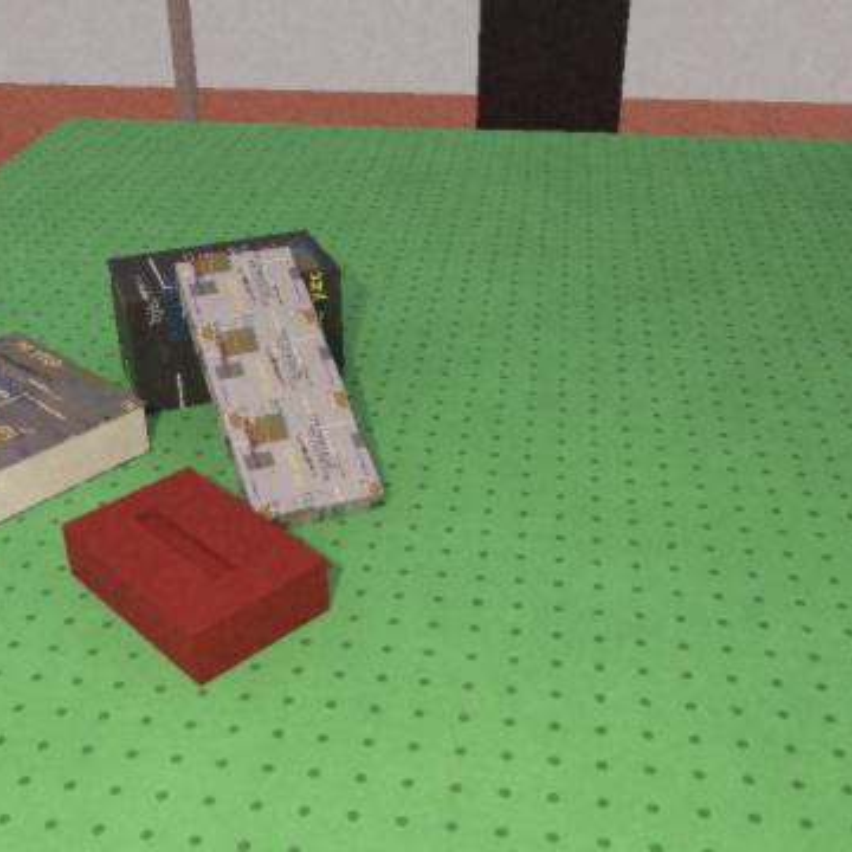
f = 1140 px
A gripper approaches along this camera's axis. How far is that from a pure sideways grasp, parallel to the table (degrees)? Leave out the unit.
31
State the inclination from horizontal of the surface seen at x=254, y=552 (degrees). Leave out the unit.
0
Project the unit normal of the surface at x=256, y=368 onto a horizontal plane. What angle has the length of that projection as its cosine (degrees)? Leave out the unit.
63
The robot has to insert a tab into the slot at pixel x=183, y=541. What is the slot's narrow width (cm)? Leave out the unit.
1.3
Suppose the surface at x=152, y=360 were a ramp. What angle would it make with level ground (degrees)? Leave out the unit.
90
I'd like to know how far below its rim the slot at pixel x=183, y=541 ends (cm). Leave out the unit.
0.6
